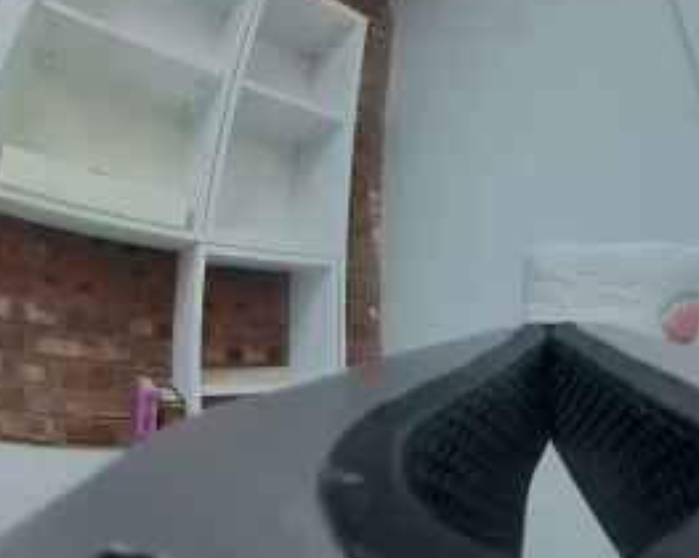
The distance from the camera to the cup located at (617, 285) is 142 mm.
The spot at (227, 73) lies at roughly 811 mm from the camera.
The spot at (203, 96) is at a depth of 896 mm.
In camera coordinates, the spot at (503, 439) has a depth of 89 mm.
The picture puts the spot at (625, 450) at a depth of 70 mm.
Looking through the camera, the spot at (519, 158) is about 906 mm away.
